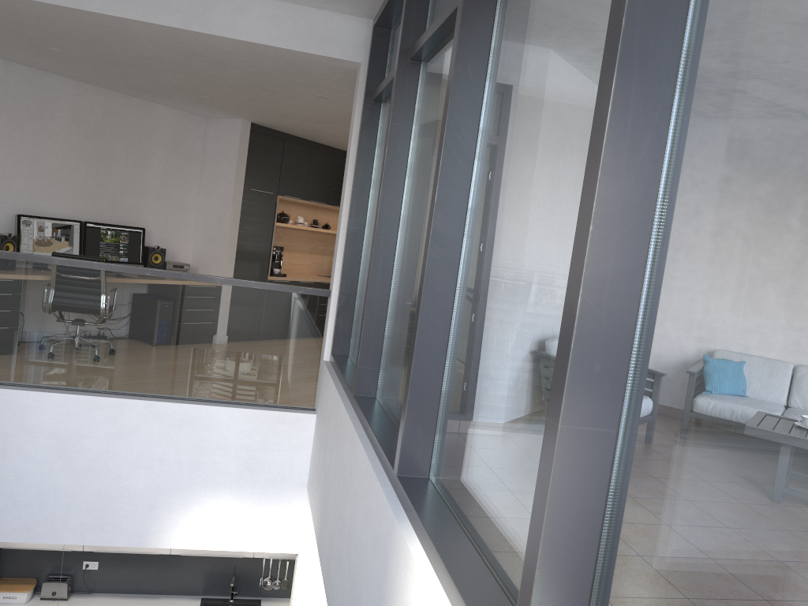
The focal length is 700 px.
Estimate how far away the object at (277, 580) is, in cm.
756.1
